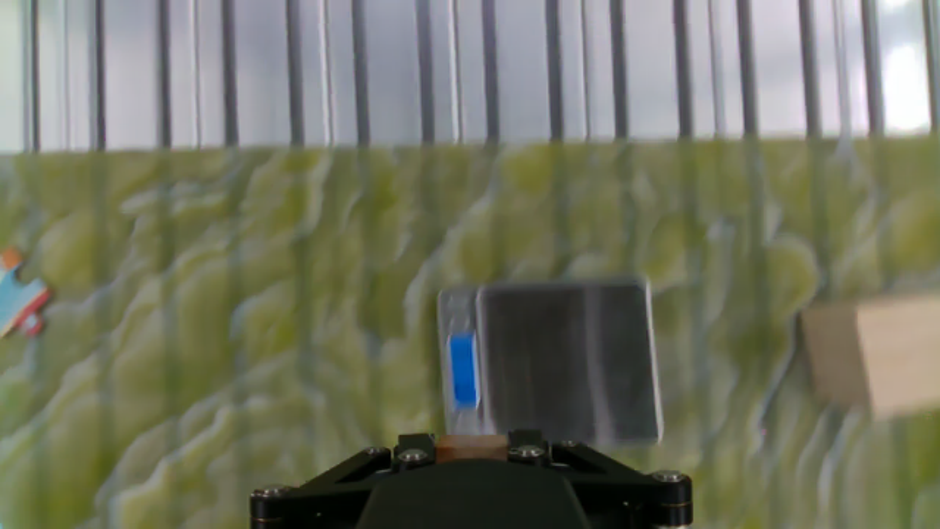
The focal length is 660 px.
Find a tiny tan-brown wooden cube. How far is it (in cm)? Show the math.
Position in the image: (873, 337)
Opposite edges: (869, 300), (882, 417)
Size in the image = √((882 − 869)² + (417 − 300)²) = 118 px
True size ≈ 6.2 cm
Depth = focal length × true size ÷ size in the image = 660 × 6.2 ÷ 118 = 34.7 cm
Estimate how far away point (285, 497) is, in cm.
13.3
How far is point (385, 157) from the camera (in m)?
0.409
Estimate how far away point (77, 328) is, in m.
0.401
